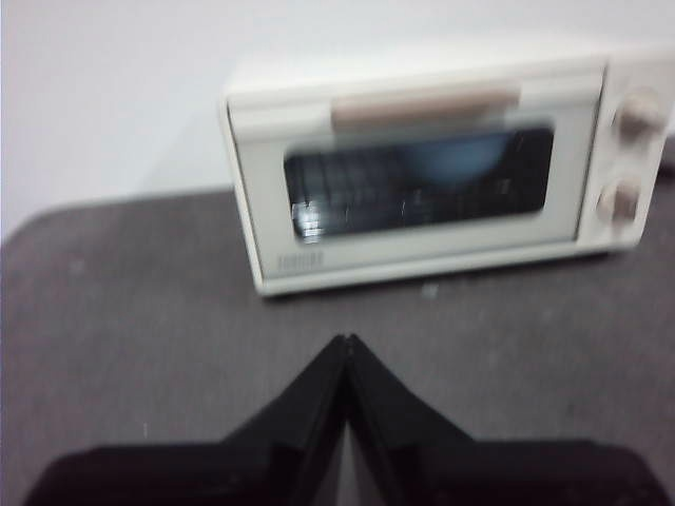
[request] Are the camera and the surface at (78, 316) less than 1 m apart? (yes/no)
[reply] yes
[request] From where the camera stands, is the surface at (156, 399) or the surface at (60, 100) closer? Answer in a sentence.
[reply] Between the surface at (156, 399) and the surface at (60, 100), the lens is nearest to the surface at (156, 399).
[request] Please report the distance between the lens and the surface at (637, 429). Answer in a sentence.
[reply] Looking through the camera, the surface at (637, 429) is about 0.306 m away.
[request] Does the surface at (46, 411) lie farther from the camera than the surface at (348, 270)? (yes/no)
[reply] no
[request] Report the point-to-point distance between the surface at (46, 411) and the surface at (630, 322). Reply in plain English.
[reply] Straight-line distance, the surface at (46, 411) to the surface at (630, 322): 0.464 m.
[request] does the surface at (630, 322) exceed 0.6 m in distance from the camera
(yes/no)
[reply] no
